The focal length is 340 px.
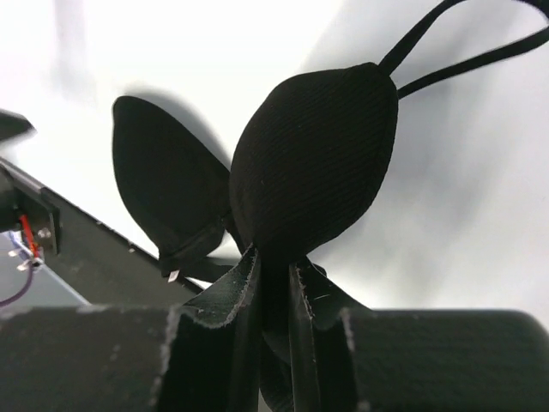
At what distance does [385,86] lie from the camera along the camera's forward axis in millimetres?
124

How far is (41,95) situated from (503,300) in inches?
17.62

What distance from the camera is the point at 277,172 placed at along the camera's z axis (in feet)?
0.403

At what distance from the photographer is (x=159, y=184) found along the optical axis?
0.277 m

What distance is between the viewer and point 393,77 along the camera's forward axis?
168mm

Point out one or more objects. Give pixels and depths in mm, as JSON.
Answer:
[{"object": "bra", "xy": [313, 164], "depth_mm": 120}, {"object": "thin straps", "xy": [416, 34], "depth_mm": 156}]

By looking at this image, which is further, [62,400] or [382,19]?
[382,19]

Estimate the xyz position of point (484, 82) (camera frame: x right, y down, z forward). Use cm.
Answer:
(9.3, -5.5, 14.8)

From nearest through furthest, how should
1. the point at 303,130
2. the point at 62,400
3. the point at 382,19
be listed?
the point at 62,400 → the point at 303,130 → the point at 382,19

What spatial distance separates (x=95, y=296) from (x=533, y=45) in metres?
0.467

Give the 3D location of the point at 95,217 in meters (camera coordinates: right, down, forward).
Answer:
(-0.199, 0.013, 0.368)

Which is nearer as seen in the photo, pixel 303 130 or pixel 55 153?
pixel 303 130

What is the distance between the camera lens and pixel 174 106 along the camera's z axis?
0.255m

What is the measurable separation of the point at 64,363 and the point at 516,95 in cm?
17.8

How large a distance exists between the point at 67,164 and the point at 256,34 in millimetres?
282

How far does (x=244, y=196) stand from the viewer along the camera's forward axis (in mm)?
131

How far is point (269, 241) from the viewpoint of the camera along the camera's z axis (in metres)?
0.117

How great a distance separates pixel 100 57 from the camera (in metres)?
0.287
